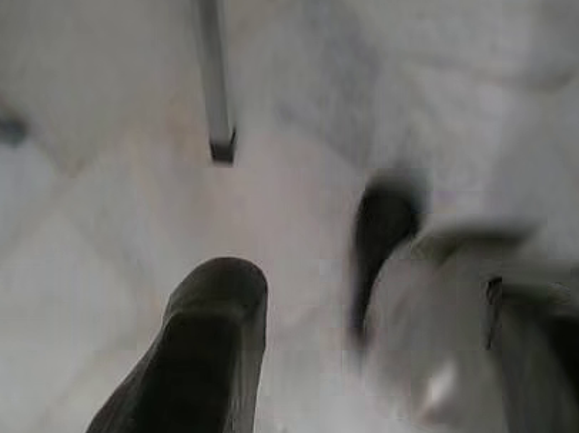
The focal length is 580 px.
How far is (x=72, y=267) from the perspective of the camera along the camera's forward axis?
25.52 inches

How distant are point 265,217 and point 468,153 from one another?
225 mm

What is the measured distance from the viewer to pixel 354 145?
0.61 m

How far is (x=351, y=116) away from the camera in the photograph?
610 mm

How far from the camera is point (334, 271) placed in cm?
62.6

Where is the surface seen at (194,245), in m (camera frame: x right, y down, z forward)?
(-0.101, 0.032, 0.635)

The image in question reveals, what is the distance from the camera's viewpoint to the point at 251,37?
1.998ft

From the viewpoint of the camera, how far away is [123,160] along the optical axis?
631 millimetres

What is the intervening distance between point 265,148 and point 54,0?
264 mm

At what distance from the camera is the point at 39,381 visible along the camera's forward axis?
66.5 centimetres

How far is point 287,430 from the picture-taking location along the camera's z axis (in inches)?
25.39

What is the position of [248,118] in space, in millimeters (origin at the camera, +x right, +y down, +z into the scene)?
(-41, -102, 617)

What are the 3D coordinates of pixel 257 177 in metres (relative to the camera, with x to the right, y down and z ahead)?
(-0.033, -0.041, 0.623)

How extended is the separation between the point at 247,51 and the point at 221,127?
0.09 meters

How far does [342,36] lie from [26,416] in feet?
1.80

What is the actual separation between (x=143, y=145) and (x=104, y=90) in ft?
0.23

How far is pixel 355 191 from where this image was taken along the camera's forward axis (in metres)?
0.62

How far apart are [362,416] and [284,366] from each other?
0.10 metres
